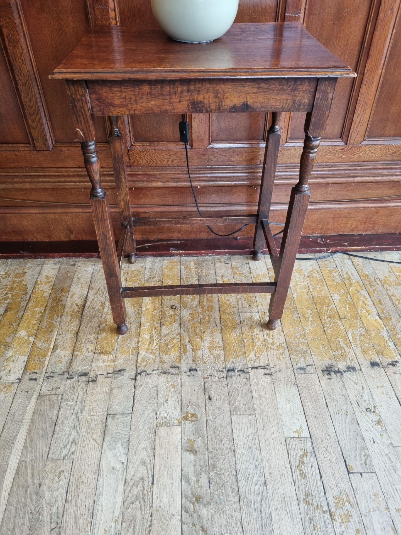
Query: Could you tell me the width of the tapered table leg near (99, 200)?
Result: That'd be about 37 mm.
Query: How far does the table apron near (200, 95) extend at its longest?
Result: Maybe 490 mm.
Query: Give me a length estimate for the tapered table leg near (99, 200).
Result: I'd put the tapered table leg near (99, 200) at 619 mm.
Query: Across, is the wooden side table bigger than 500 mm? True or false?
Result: true
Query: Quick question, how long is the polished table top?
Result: I'd guess 644 mm.
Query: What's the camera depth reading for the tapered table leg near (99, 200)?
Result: I'd estimate 1302 mm.
